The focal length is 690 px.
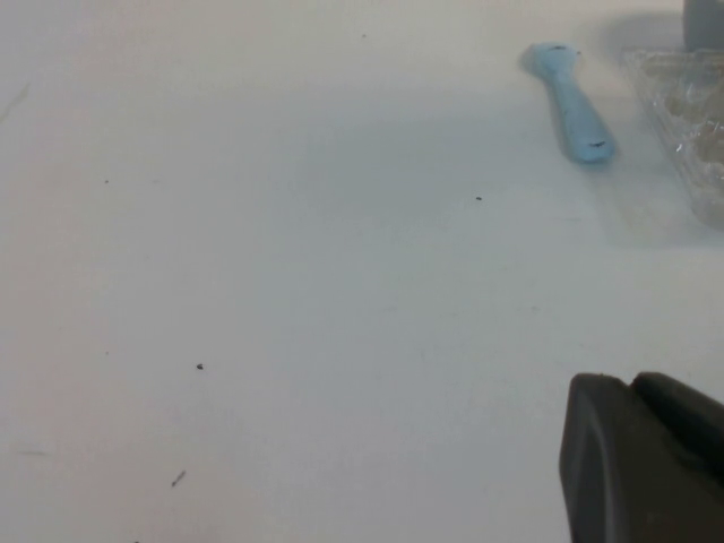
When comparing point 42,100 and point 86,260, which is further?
point 42,100

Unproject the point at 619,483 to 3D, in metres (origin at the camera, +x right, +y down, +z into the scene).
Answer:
(0.031, 0.025, 0.084)

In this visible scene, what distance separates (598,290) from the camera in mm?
309

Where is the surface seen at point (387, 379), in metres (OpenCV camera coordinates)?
(0.009, 0.041, 0.281)

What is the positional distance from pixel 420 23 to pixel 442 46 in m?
0.040

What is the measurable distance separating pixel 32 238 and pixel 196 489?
179 mm

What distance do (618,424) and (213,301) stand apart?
244 mm

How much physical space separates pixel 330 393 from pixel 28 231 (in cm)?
19.3

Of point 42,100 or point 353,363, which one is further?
point 42,100

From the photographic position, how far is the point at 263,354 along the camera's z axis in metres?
0.293

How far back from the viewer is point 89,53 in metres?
0.492

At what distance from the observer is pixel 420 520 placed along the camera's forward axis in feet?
0.784

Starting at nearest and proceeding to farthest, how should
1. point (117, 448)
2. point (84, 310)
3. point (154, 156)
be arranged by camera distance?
point (117, 448) < point (84, 310) < point (154, 156)

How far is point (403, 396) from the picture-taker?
275 mm

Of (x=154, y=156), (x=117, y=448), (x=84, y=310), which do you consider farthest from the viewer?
(x=154, y=156)

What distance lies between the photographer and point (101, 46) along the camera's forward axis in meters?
0.499

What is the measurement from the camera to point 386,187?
37.2 centimetres

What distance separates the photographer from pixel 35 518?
24.8 cm

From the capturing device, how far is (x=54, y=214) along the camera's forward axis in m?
0.368

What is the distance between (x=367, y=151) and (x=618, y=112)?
0.501ft

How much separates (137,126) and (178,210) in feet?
0.305

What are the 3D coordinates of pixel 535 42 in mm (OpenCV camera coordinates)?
(120, -166, 486)
